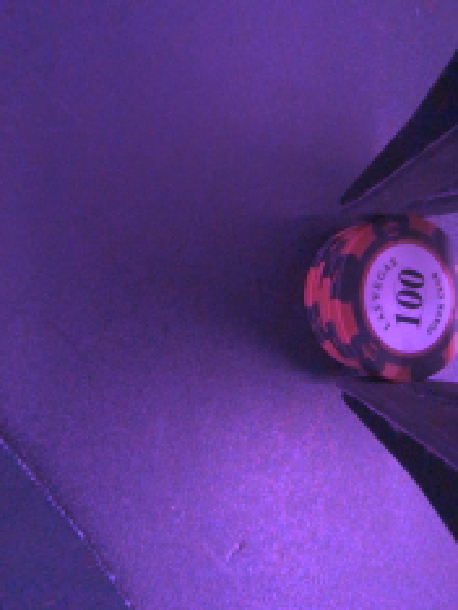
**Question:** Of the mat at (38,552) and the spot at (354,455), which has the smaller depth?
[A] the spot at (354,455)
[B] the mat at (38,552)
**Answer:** [B]

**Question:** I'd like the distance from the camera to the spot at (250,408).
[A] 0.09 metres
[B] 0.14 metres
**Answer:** [A]

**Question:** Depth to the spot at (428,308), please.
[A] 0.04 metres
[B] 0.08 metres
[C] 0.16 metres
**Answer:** [B]

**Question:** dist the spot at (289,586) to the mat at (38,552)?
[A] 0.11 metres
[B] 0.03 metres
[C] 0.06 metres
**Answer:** [C]

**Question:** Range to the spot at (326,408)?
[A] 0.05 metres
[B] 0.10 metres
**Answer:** [B]

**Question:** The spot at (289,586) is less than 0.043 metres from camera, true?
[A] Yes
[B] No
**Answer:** [B]

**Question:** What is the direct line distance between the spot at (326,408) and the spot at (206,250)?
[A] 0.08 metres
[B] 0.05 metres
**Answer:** [B]

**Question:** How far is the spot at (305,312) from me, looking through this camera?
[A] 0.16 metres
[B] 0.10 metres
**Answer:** [B]

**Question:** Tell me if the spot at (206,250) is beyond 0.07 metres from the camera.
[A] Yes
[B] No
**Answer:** [A]

